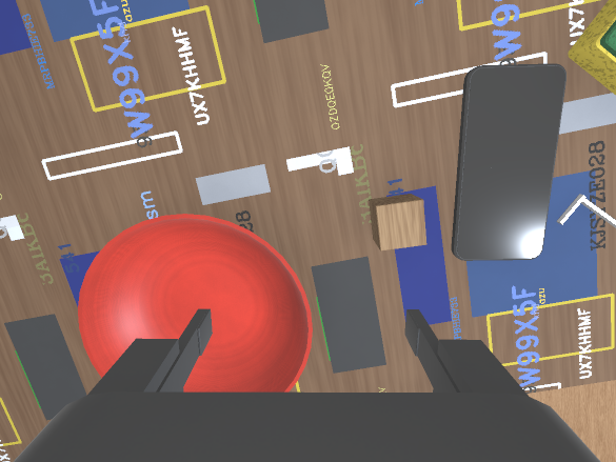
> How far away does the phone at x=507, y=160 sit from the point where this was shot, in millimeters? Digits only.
241
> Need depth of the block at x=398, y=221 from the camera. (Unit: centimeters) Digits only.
22.9
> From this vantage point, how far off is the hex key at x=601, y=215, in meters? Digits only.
0.253
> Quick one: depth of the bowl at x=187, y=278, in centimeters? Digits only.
27.4
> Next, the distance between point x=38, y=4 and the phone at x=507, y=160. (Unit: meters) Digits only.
0.353
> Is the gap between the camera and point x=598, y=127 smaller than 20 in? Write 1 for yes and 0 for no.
1
